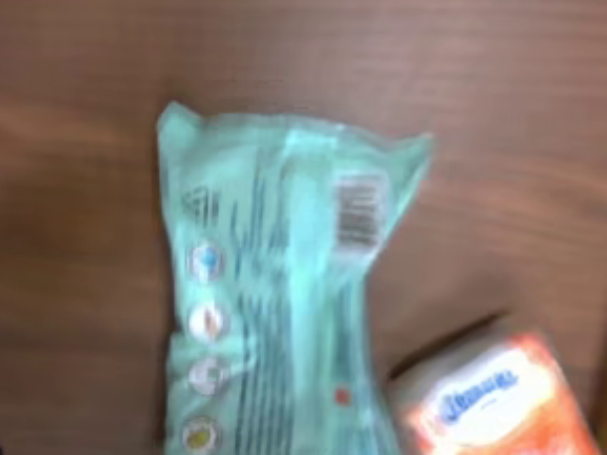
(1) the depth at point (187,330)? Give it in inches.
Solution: 8.4in.
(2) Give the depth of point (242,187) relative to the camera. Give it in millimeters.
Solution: 209mm.
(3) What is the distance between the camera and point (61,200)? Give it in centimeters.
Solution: 22.5cm.
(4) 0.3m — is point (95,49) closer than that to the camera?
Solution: Yes.
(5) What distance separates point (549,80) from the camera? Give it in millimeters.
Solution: 231mm.
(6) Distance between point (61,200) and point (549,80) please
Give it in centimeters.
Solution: 16.8cm.
